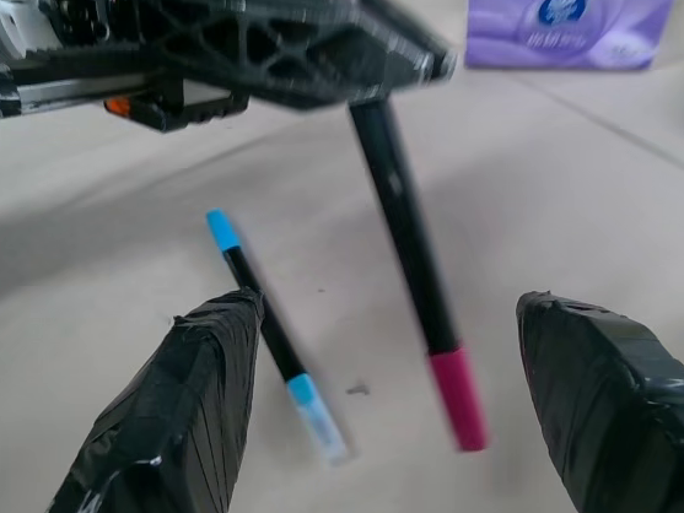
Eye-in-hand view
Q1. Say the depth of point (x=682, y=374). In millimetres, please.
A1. Maybe 63 mm.

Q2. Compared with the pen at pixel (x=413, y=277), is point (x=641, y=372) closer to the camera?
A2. yes

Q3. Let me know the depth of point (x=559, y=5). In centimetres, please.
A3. Maybe 28.8 cm.

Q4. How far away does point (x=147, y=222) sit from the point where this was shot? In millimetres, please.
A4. The camera is 268 mm from point (x=147, y=222).

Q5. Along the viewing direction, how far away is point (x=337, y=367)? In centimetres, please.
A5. Point (x=337, y=367) sits about 19.7 cm away.

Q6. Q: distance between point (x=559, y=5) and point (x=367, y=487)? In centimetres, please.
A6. Estimated: 28.7 cm.

